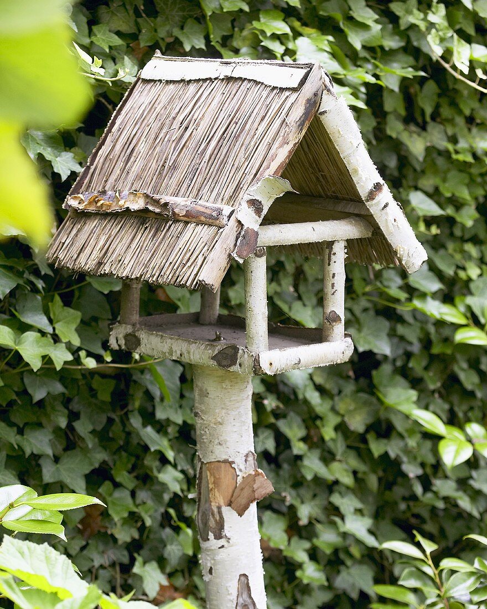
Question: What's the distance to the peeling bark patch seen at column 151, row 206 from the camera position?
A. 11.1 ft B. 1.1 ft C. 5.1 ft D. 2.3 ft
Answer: C.

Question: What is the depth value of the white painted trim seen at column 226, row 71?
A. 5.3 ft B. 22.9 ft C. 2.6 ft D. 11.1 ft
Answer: A.

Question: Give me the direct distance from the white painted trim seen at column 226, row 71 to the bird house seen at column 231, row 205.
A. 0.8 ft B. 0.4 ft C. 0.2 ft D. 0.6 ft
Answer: A.

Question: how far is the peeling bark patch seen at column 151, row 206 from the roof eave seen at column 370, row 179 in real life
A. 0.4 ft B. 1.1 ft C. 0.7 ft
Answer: B.

